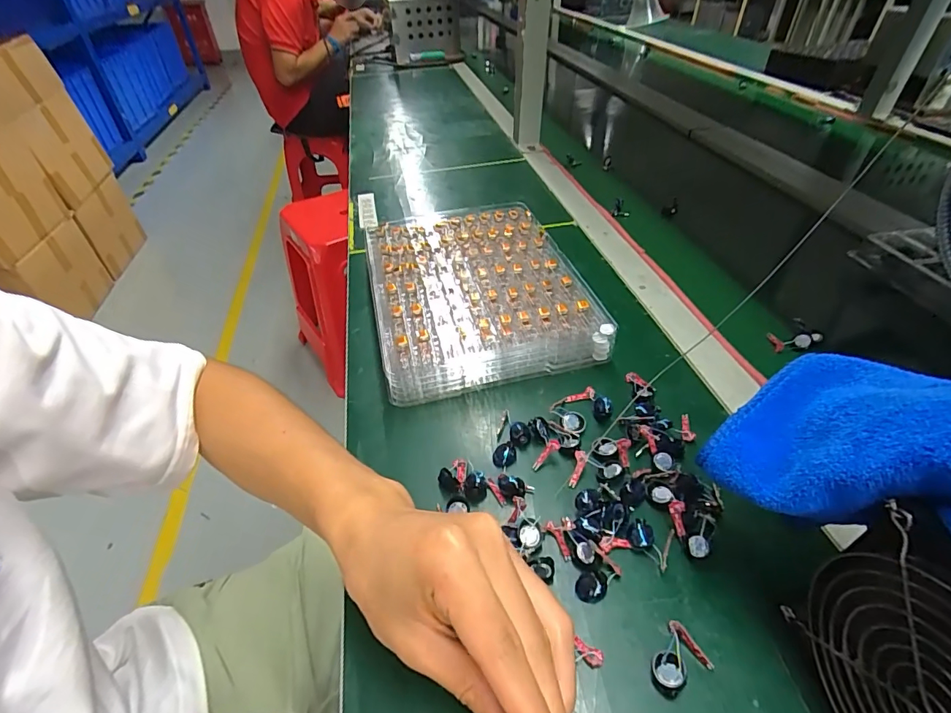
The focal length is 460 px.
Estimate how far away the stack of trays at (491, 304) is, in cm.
47.0
